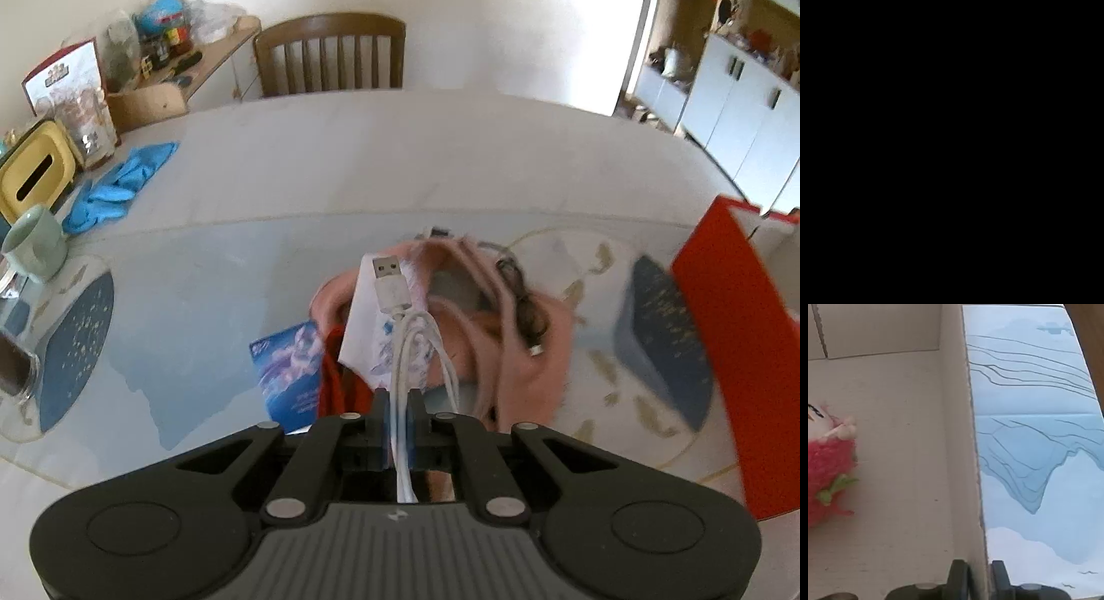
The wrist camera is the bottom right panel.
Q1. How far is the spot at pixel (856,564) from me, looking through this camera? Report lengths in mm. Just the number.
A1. 221

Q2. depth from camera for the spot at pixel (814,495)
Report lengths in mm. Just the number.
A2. 200

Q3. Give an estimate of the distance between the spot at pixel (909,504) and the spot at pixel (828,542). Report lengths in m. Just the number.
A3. 0.058

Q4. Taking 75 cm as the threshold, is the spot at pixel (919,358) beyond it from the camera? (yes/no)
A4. no

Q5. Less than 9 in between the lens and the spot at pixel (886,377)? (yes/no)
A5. no

